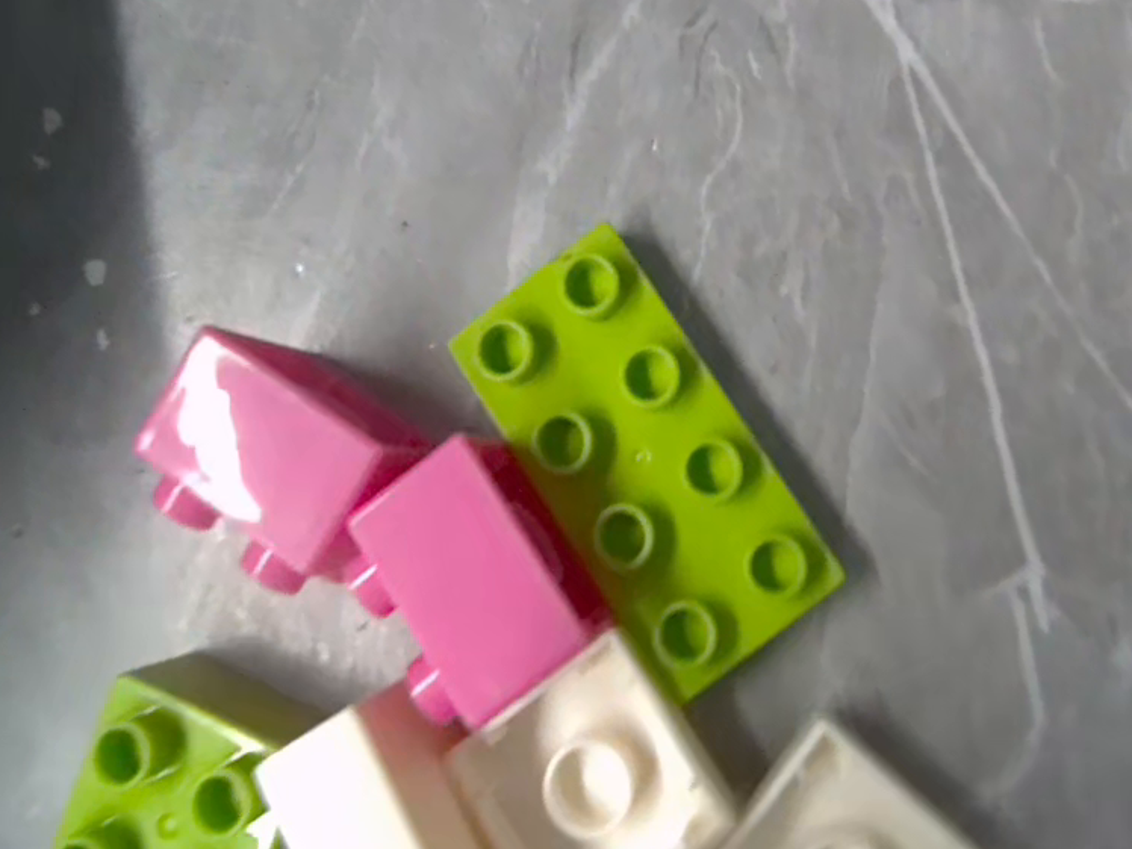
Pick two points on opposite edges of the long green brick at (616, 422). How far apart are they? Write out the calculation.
True size ≈ 6.4 cm
Opposite edges: (524, 283), (764, 645)
Apparent size = √((764 - 524)² + (645 - 283)²) = 434 px
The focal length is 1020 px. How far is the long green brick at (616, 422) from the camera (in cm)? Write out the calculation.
Depth = focal length × true size / apparent size = 1020 × 6.4 / 434 = 15.0 cm
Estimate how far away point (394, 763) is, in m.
0.14
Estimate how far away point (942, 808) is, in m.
0.16
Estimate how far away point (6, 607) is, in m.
0.17
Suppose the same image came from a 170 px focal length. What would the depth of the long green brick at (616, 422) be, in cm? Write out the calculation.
Depth = focal length × true size / apparent size = 170 × 6.4 / 434 = 2.5 cm
